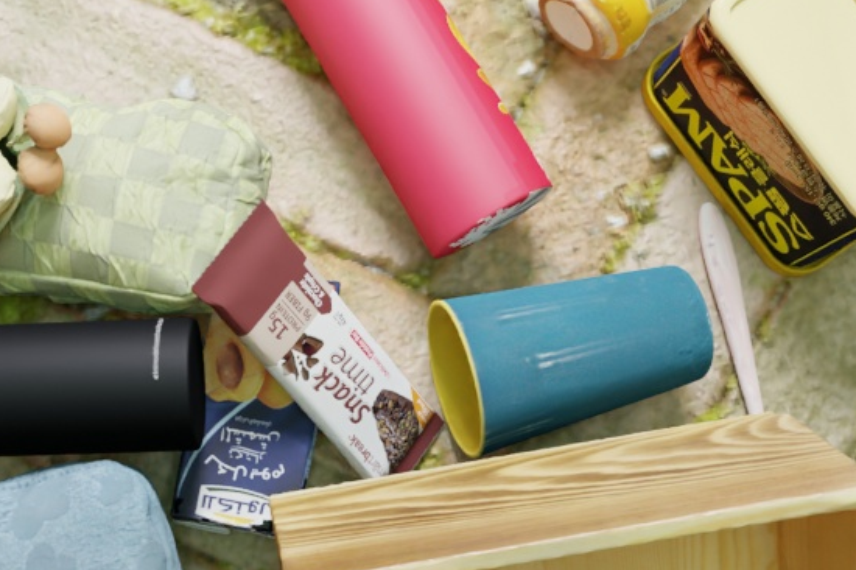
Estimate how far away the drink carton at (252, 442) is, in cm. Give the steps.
Edge pixels: (260, 368), (219, 530)
Actual size ≈ 8.2 cm
Size in pixels = √((260 − 219)² + (530 − 368)²) = 167 px
Focal length ≈ 1430 px
Distance from the camera = focal length × actual size / size in pixels = 1430 × 8.2 / 167 = 70.2 cm
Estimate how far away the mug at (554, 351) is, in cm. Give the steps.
Edge pixels: (433, 383), (712, 333)
Actual size ≈ 13.7 cm
Size in pixels = √((712 − 433)² + (383 − 333)²) = 283 px
Distance from the camera = focal length × actual size / size in pixels = 1430 × 13.7 / 283 = 69.2 cm
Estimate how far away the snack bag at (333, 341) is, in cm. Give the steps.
Edge pixels: (223, 247), (419, 461)
Actual size ≈ 13.7 cm
Size in pixels = √((419 − 223)² + (461 − 247)²) = 290 px
Distance from the camera = focal length × actual size / size in pixels = 1430 × 13.7 / 290 = 67.6 cm
